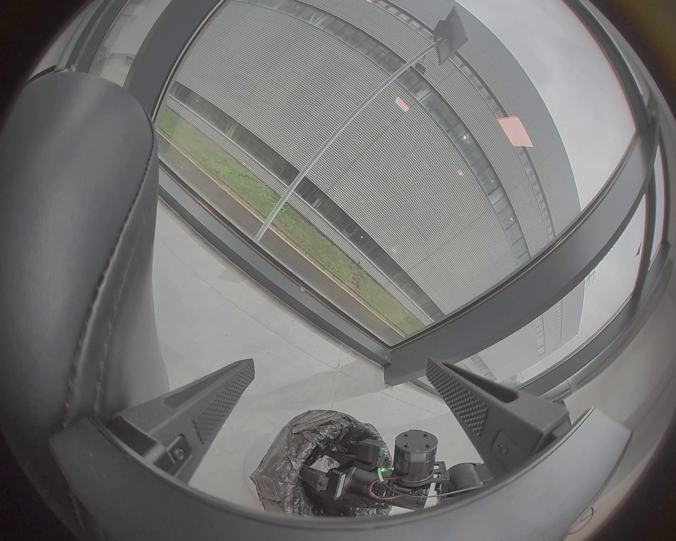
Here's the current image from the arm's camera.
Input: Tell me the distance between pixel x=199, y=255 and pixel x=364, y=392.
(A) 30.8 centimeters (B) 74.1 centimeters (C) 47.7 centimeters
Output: (B) 74.1 centimeters
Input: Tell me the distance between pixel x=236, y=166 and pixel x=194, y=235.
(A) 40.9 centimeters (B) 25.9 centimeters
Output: (B) 25.9 centimeters
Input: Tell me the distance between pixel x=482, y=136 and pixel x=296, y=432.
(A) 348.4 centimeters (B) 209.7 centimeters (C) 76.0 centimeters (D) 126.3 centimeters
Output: (C) 76.0 centimeters
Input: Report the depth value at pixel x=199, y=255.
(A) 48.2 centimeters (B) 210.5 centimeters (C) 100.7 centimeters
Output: (A) 48.2 centimeters
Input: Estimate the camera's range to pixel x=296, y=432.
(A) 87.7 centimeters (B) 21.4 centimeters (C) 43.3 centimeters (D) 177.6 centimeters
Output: (B) 21.4 centimeters
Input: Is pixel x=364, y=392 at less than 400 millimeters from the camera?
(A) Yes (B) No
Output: (B) No
